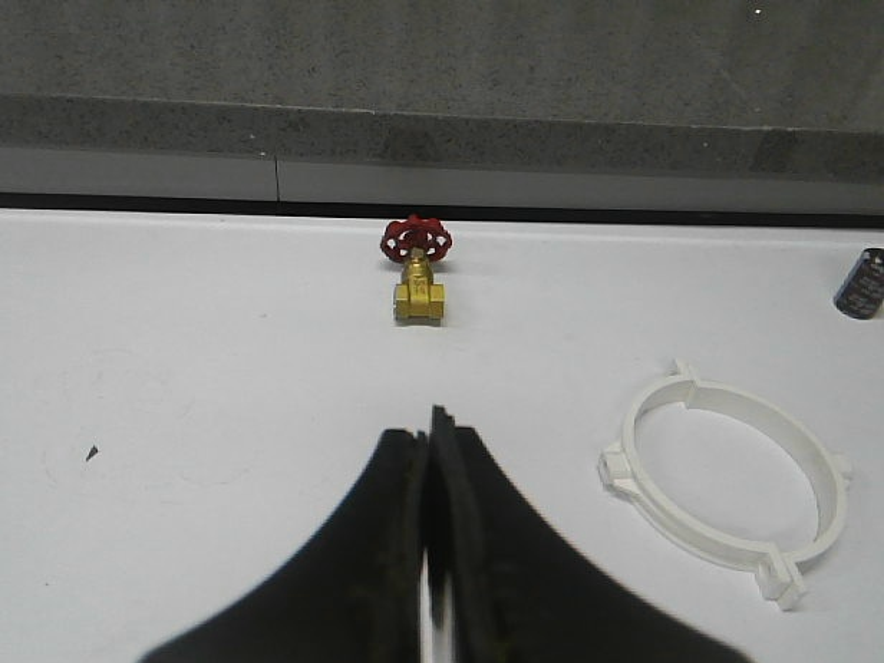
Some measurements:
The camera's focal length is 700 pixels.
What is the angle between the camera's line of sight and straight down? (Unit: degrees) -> 46°
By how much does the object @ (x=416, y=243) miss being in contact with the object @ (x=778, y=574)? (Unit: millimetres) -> 136 millimetres
